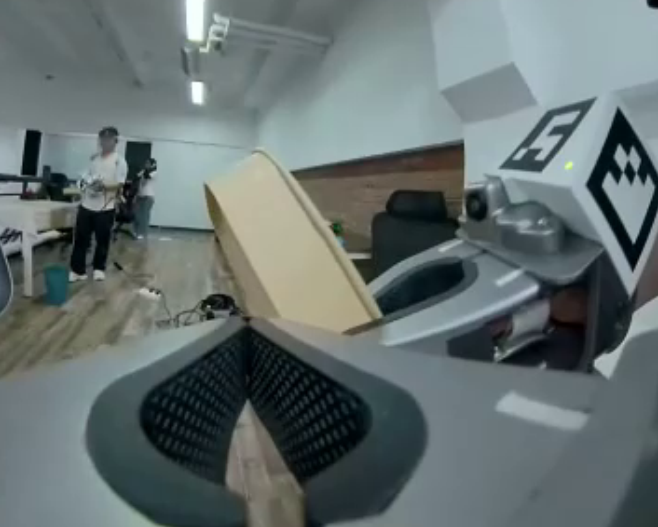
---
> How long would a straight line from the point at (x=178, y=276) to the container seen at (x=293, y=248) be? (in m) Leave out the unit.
3.23
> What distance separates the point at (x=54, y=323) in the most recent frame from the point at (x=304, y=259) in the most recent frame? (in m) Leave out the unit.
2.25
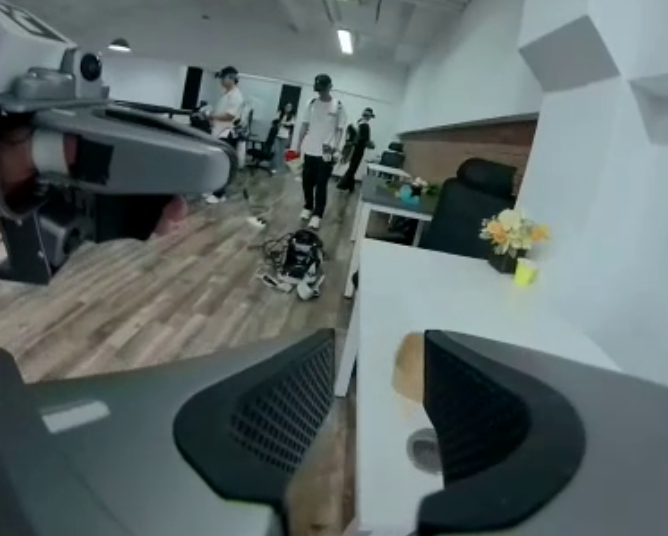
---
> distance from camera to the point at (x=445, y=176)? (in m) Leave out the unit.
2.36
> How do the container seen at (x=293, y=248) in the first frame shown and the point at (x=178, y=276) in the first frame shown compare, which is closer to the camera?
container seen at (x=293, y=248) in the first frame shown
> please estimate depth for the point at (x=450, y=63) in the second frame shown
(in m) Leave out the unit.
2.05
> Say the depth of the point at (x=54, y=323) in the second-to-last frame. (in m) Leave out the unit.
1.41
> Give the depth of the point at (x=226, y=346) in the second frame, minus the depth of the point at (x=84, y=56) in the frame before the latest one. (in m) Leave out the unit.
-1.17
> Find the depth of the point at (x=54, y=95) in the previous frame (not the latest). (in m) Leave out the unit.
2.95
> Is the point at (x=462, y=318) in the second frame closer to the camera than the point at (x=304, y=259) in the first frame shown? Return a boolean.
False
